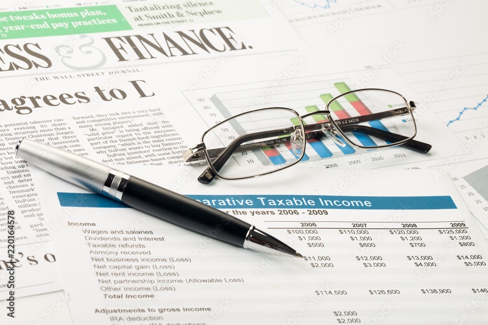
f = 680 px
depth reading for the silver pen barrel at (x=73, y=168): 31.7 cm
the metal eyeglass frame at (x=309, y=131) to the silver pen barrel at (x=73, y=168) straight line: 12.8 cm
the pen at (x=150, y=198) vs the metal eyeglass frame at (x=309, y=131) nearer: the pen
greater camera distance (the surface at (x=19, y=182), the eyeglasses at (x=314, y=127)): the eyeglasses at (x=314, y=127)
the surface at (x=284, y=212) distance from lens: 32.5 cm
